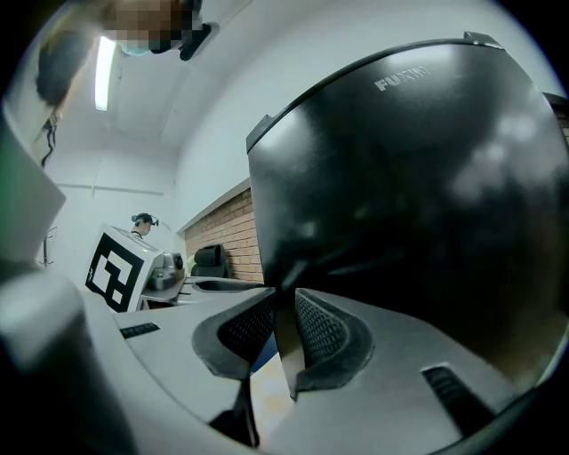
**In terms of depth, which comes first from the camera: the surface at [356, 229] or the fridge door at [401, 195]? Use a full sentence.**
Checking the surface at [356, 229] against the fridge door at [401, 195], the one with less depth is the fridge door at [401, 195].

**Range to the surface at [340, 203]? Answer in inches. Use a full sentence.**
The surface at [340, 203] appears at a camera distance of 4.4 inches.

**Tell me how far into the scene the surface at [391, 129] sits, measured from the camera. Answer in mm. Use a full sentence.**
Seen from the camera, the surface at [391, 129] lies at a depth of 72 millimetres.

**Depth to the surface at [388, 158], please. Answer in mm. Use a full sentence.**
From the viewpoint of this photo, the surface at [388, 158] is 95 millimetres away.

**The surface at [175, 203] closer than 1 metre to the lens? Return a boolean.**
False

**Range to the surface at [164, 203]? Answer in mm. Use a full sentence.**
The distance between the lens and the surface at [164, 203] is 1881 millimetres.

